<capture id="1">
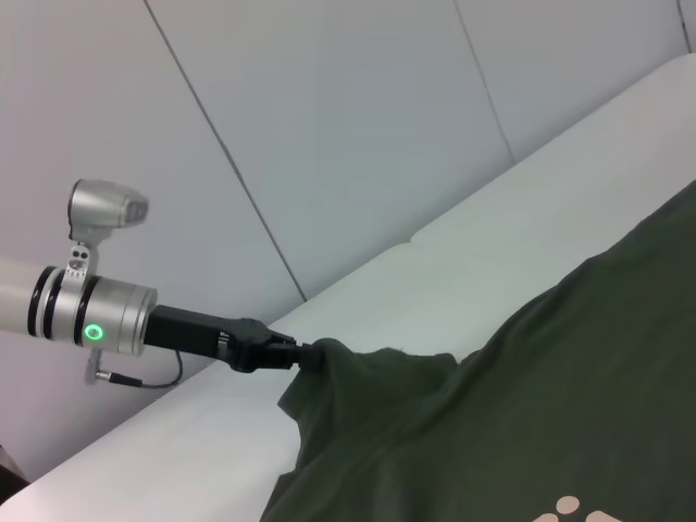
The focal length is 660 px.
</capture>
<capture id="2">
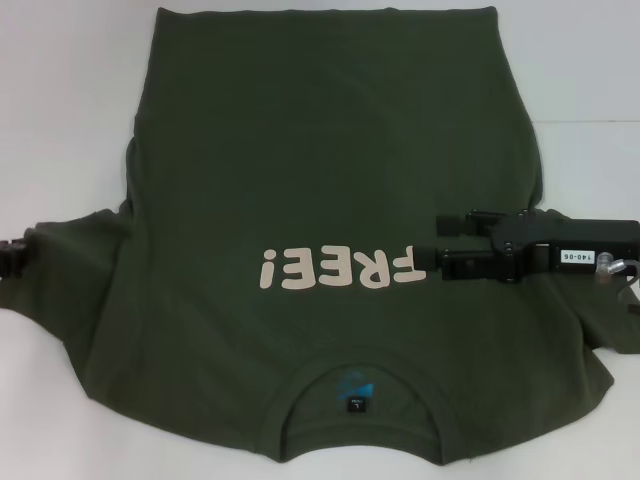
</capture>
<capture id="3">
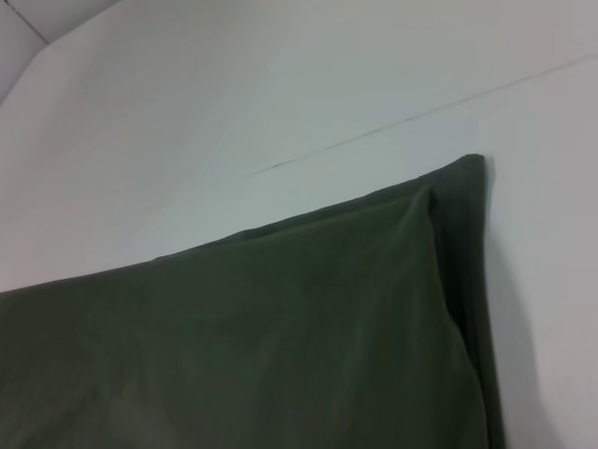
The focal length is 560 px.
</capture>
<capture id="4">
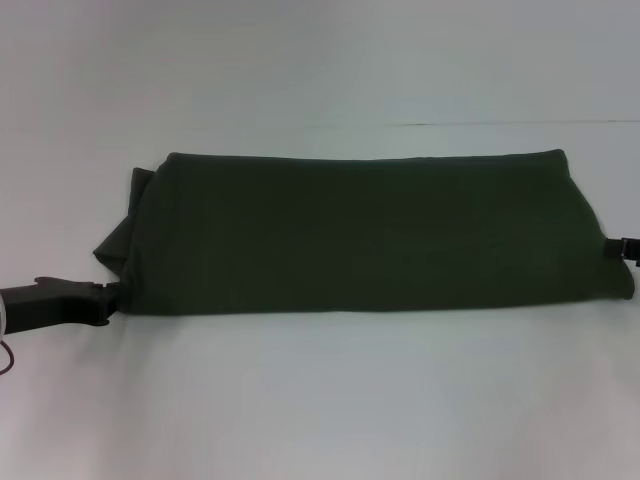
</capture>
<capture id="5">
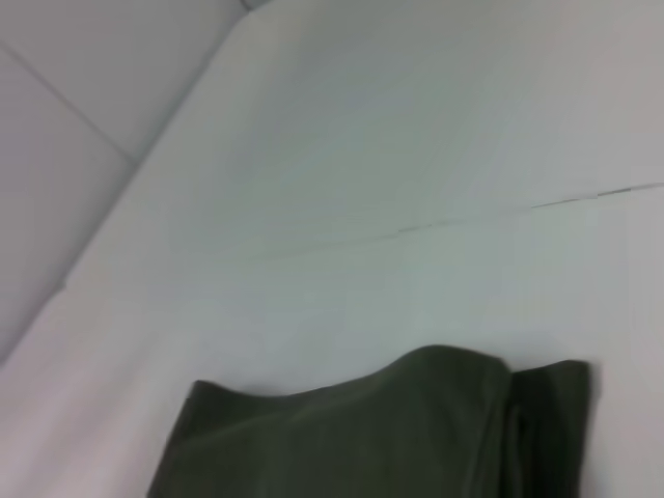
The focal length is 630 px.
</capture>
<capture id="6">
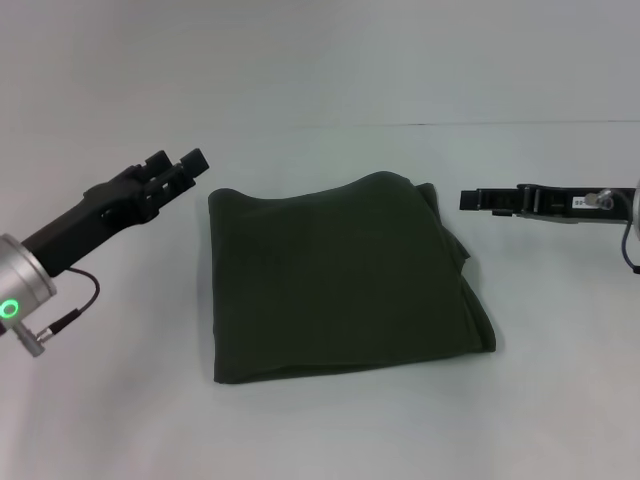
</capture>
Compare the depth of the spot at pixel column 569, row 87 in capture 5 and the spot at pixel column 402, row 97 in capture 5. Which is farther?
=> The spot at pixel column 402, row 97 in capture 5.
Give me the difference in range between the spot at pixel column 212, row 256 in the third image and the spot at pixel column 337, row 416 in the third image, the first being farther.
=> Roughly 13.7 centimeters.
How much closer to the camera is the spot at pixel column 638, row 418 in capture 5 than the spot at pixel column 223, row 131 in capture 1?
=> 51.6 centimeters.
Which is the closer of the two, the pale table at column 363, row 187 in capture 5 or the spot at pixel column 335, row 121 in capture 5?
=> The pale table at column 363, row 187 in capture 5.
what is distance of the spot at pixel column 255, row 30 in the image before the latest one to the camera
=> Roughly 99.5 centimeters.
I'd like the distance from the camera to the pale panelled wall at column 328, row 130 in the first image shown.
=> Roughly 84.2 centimeters.
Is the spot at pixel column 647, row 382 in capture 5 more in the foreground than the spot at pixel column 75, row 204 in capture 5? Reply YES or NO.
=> YES.
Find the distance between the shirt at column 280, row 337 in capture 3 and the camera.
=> Roughly 32.6 centimeters.
